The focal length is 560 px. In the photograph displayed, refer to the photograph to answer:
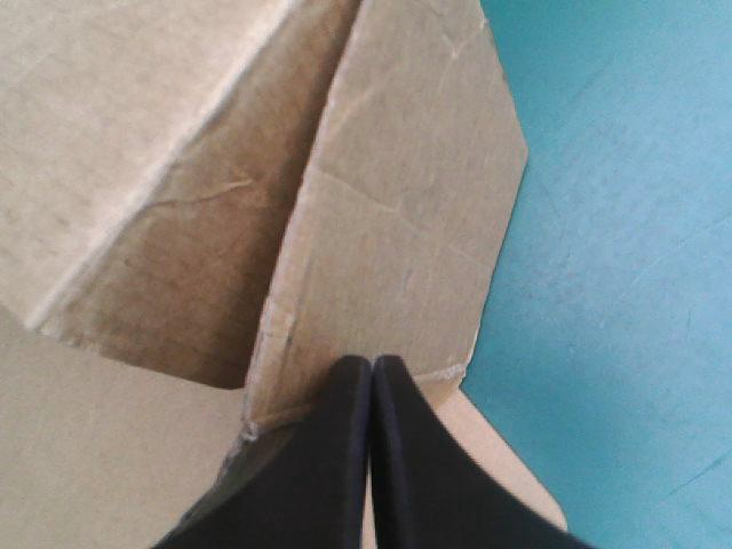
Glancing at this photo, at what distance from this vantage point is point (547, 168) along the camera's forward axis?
26.0 centimetres

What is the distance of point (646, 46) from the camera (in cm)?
25.3

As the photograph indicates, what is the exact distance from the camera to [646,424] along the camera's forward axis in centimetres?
23.5

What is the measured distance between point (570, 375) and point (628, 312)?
3.6 centimetres

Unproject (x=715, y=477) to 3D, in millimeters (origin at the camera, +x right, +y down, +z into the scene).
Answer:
(139, 91, 225)

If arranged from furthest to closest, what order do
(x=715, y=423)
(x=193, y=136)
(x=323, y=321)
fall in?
(x=715, y=423) → (x=323, y=321) → (x=193, y=136)

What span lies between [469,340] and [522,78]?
0.13 metres

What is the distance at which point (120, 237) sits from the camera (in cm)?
8.6

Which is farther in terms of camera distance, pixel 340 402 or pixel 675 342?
pixel 675 342

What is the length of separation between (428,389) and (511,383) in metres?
0.06

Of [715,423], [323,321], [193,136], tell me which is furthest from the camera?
[715,423]

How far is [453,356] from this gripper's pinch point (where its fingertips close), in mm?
113

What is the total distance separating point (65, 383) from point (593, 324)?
11.29 inches

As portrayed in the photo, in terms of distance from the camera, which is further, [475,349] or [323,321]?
[475,349]

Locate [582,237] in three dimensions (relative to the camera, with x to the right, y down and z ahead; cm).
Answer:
(9.7, -0.5, 25.2)

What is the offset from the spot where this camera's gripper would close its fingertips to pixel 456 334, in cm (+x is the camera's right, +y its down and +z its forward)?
(3.5, 0.2, 10.0)

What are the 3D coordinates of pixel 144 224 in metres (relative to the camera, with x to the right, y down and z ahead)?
(-0.034, -0.004, 0.088)

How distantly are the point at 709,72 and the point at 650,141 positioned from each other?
0.04m

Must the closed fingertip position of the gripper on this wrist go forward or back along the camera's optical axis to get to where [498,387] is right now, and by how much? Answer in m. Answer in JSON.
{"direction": "forward", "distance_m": 0.132}

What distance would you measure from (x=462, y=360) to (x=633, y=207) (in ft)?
0.33

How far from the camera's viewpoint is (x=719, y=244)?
0.773 feet

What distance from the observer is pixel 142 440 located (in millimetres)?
307

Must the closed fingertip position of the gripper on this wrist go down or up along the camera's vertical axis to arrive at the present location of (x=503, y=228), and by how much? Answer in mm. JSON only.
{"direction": "up", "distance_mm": 41}

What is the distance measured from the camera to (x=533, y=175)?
0.26 m

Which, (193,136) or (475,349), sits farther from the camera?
(475,349)

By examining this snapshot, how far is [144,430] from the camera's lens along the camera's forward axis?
30.8cm

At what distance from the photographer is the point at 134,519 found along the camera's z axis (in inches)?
11.85
